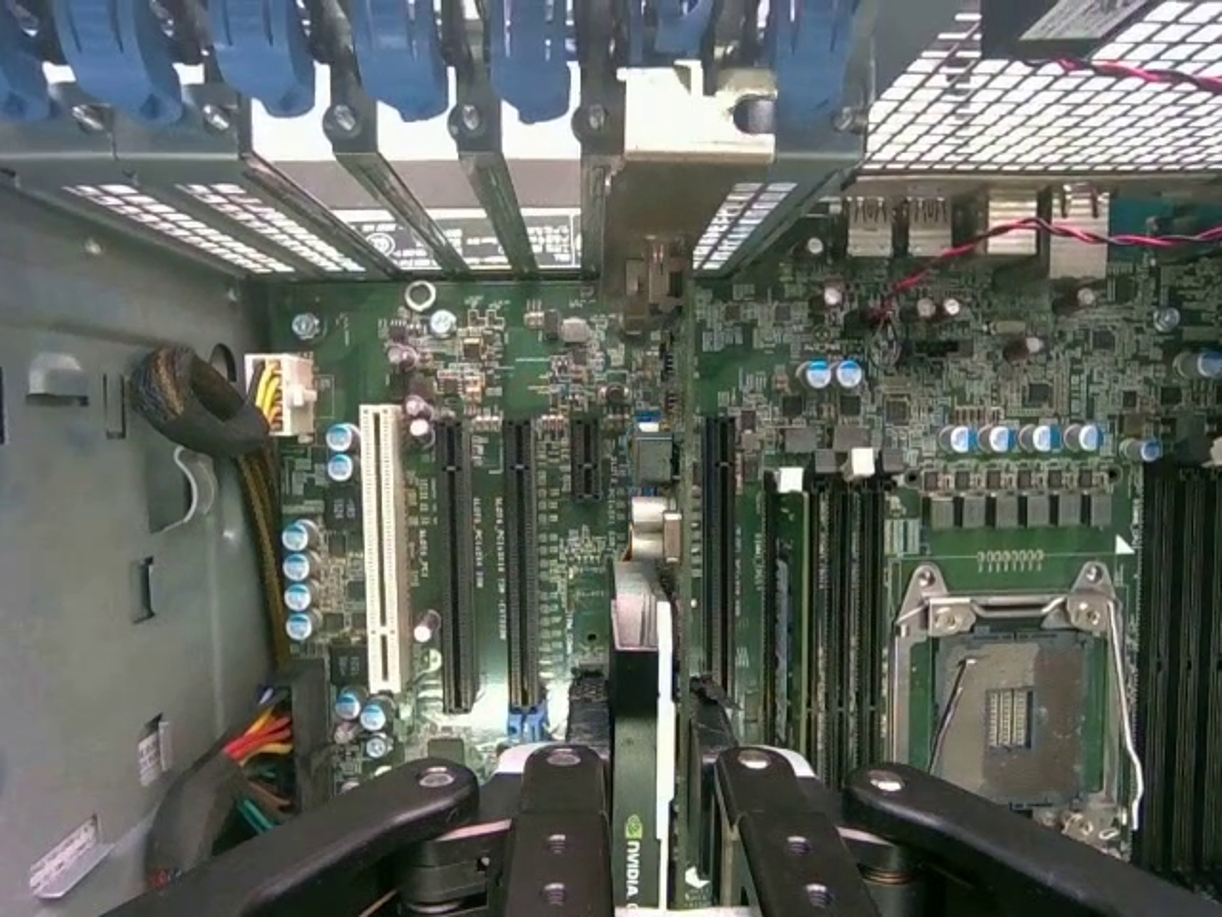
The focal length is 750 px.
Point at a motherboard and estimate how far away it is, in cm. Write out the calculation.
Pixel: (860, 497)
Edge pixels: (287, 586), (1149, 542)
Size in the image = sqrt((1149 - 287)^2 + (586 - 542)^2) = 863 px
Real size: about 27.4 cm
Depth = focal length * real size / size in the image = 750 * 27.4 / 863 = 23.8 cm
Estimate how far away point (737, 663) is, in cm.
23.8
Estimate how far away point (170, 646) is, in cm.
18.5
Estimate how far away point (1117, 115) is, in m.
0.16
